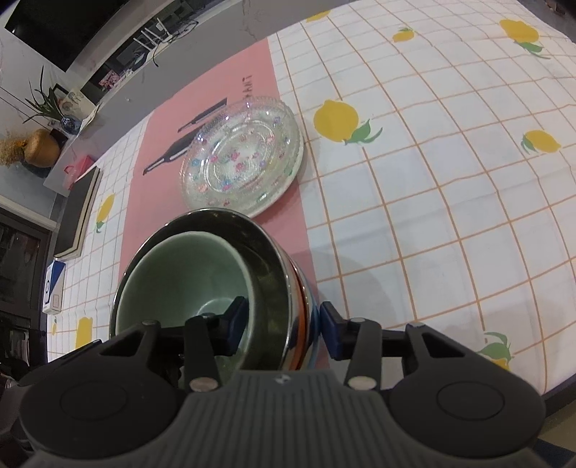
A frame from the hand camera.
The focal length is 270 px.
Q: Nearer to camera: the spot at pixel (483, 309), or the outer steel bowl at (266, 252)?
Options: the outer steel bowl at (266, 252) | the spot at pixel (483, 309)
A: the outer steel bowl at (266, 252)
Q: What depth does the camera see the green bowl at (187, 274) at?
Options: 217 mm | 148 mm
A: 148 mm
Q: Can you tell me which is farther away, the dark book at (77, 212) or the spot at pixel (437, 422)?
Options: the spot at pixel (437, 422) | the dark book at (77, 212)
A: the dark book at (77, 212)
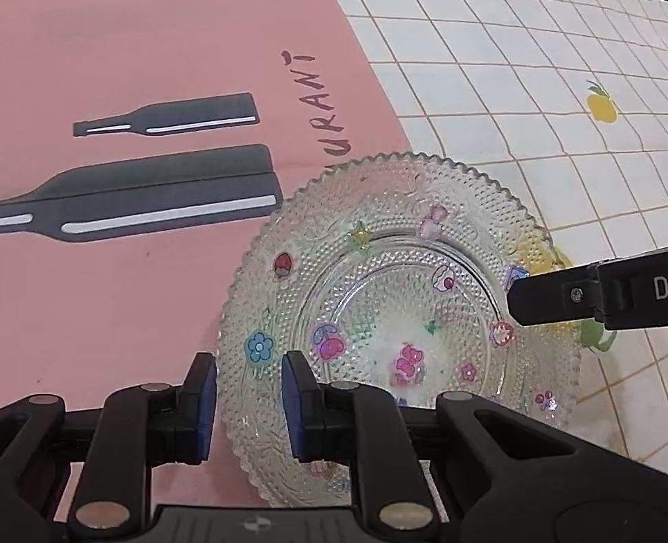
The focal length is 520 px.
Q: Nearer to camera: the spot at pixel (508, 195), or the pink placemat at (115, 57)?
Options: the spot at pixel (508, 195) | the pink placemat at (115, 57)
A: the spot at pixel (508, 195)
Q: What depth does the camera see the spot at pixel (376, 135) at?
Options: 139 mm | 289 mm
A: 289 mm
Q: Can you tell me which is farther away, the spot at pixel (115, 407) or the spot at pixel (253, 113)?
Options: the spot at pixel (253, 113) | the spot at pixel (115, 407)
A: the spot at pixel (253, 113)
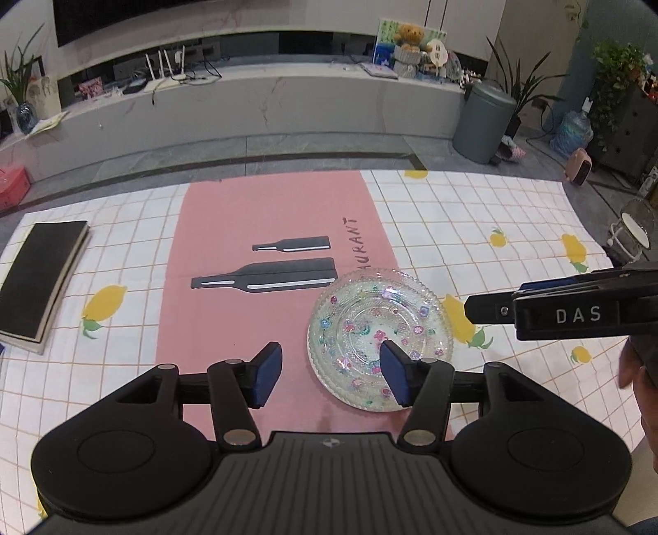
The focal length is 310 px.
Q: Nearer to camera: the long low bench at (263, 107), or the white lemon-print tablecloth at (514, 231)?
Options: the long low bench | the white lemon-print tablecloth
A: the white lemon-print tablecloth
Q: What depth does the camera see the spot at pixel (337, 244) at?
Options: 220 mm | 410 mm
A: 410 mm
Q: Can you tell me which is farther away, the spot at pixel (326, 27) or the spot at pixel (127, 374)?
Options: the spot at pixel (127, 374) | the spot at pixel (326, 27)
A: the spot at pixel (326, 27)
